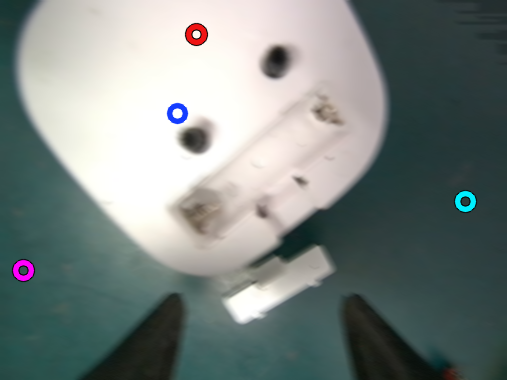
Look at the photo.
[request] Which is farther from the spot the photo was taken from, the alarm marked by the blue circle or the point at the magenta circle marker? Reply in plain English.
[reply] The point at the magenta circle marker is further.
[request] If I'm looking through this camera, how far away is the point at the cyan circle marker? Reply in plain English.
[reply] 0.120 m, roughly.
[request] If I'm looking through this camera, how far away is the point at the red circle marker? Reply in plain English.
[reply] Somewhere near 0.067 m.
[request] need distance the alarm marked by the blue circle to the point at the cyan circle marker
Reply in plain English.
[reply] The distance is about 0.156 m.
